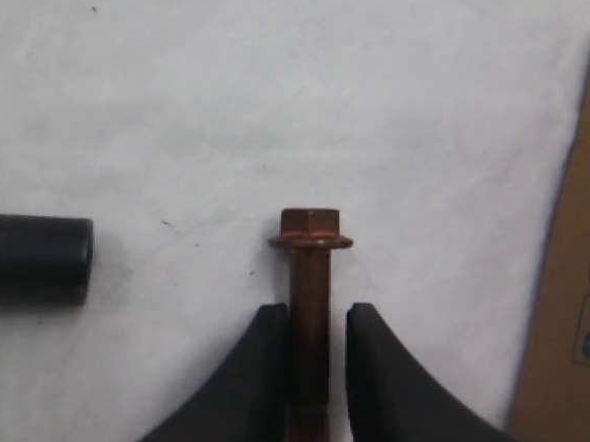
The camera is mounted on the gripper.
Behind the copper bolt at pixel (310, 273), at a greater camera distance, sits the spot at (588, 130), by 3 centimeters.
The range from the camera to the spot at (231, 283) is 12 centimeters.
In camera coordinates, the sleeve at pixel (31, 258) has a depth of 10 centimeters.
